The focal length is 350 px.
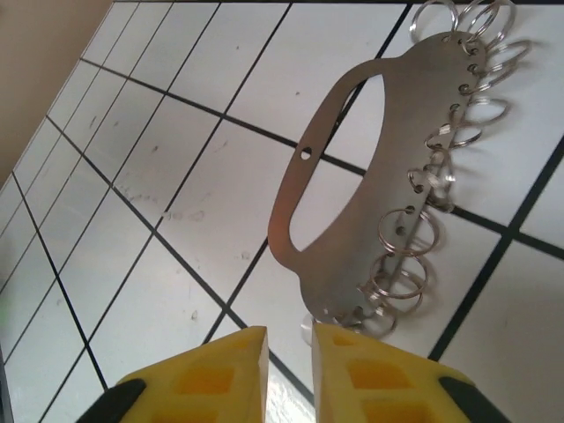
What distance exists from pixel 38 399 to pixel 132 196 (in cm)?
17.7

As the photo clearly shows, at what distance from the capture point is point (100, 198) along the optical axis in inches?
12.93

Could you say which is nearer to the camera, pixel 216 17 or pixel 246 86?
pixel 246 86

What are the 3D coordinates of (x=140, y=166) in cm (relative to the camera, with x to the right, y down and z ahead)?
(-12.4, -4.2, 30.4)

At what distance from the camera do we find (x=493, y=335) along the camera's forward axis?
0.122m

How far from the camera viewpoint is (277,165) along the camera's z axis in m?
0.210

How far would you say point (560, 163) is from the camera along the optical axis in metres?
0.127

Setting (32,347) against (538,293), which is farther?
(32,347)

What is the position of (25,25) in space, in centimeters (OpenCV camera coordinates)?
(-38.5, -28.6, 52.1)

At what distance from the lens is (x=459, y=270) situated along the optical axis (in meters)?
0.135

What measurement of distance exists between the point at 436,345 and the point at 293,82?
0.173 meters

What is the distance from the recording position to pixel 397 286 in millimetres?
146

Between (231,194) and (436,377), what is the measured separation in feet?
0.584

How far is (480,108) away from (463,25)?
0.050 meters

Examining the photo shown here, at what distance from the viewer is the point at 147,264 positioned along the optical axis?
251 millimetres

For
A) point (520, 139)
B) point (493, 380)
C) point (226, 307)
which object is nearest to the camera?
point (493, 380)

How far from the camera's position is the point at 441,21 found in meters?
0.177
